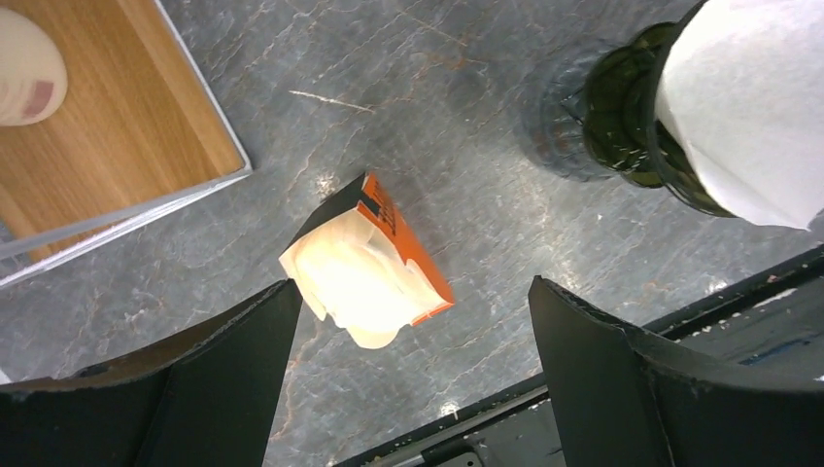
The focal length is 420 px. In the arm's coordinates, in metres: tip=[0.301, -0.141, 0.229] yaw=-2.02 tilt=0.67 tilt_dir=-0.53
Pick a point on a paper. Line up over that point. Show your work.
Paper: pixel (739, 99)
Where the gripper would land: (399, 202)
Error right in the image ≈ 0.129 m
Error up in the image ≈ 0.068 m
Image right, in the arm's axes = (cos(yaw), sin(yaw)) = (cos(-2.02), sin(-2.02)) = (-0.434, -0.901)
Image up, in the arm's axes = (-sin(yaw), cos(yaw)) = (0.901, -0.434)
Move = error right · image right + error up · image up = 0.129 · (-0.434, -0.901) + 0.068 · (0.901, -0.434) = (0.005, -0.146) m
Goal = tip + move = (0.301, -0.141) + (0.005, -0.146) = (0.306, -0.287) m
Length of the move = √(0.005² + (-0.146)²) = 0.146 m
Lined up to begin with (within 0.02 m)? 0.146 ≥ 0.02, so no
